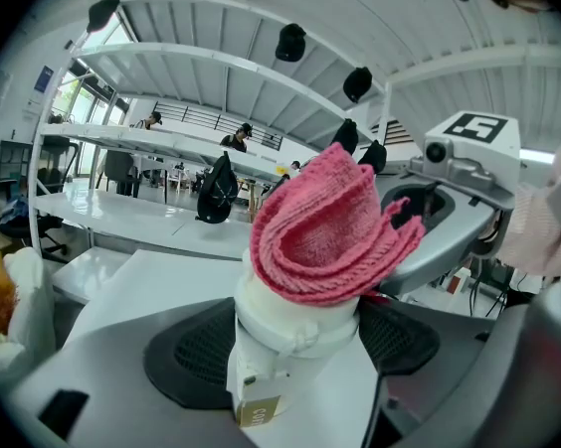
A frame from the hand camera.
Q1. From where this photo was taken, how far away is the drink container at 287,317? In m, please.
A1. 0.059 m from the camera.

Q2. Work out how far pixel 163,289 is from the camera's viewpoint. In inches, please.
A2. Roughly 10.3 in.

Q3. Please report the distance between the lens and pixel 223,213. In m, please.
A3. Estimated at 0.579 m.

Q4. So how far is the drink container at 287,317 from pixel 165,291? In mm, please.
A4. Looks like 329 mm.

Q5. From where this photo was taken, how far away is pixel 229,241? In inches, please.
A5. Depth: 27.7 in.

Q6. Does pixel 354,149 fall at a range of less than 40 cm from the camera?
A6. Nope.

